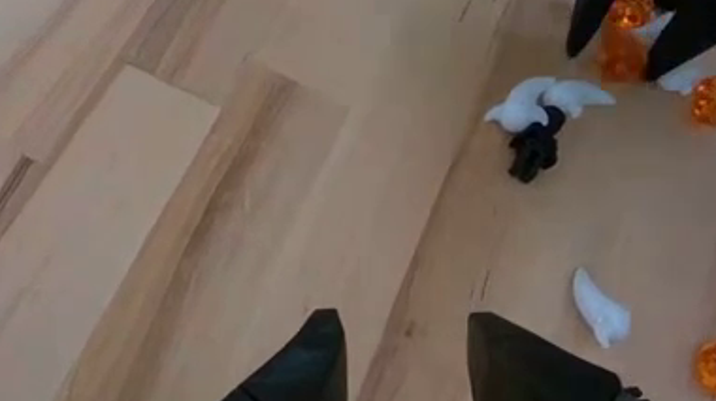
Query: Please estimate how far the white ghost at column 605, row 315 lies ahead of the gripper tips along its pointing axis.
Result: ~0.119 metres
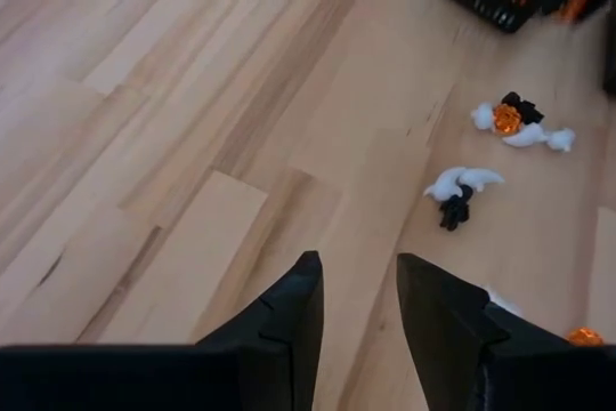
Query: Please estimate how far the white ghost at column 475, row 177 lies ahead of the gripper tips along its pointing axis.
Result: ~0.165 metres
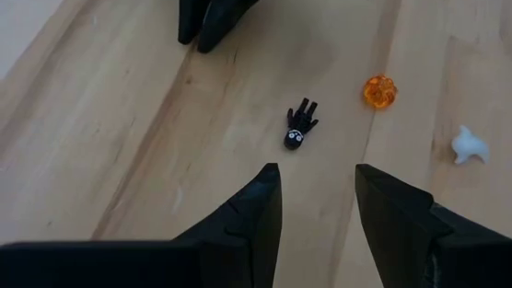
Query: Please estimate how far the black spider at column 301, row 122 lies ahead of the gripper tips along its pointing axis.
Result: ~0.090 metres
